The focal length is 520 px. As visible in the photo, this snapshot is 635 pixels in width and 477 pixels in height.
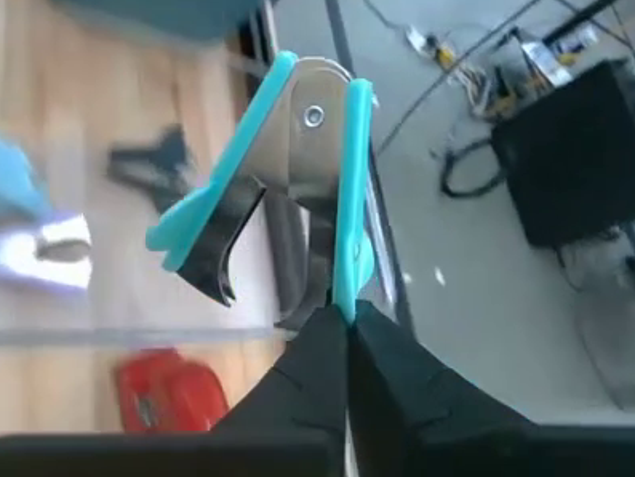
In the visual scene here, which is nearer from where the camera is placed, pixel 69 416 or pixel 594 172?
pixel 69 416

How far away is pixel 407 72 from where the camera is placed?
7.086 ft

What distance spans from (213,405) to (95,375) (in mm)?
76

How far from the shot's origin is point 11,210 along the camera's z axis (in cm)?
25.4

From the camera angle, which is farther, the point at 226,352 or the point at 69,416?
the point at 226,352

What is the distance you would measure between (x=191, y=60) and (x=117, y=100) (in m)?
0.079

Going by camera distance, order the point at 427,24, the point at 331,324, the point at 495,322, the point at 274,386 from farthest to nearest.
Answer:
the point at 427,24 → the point at 495,322 → the point at 331,324 → the point at 274,386

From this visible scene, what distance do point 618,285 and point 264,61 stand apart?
233.3 cm

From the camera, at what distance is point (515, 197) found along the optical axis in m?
2.116

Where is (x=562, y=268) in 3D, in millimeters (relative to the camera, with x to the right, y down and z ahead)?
(1012, 122, 2191)

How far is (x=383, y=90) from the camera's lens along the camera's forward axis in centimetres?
201.3

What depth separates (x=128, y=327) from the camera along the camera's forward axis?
298mm

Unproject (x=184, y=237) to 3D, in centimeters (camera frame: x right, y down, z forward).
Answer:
(-3.0, 0.0, 11.7)

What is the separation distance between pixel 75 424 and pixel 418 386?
0.827 feet

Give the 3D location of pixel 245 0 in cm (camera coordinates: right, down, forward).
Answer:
(-5.1, -16.6, 35.8)

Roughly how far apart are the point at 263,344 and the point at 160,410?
106 millimetres

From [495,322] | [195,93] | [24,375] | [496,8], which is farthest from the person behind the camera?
[496,8]

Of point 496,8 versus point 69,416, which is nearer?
point 69,416

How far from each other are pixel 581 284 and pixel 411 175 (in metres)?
0.901

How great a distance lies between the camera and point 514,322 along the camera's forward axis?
6.153 ft

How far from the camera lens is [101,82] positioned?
1.132ft

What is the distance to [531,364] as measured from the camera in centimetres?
185.0

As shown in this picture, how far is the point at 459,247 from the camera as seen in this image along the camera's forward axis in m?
1.853
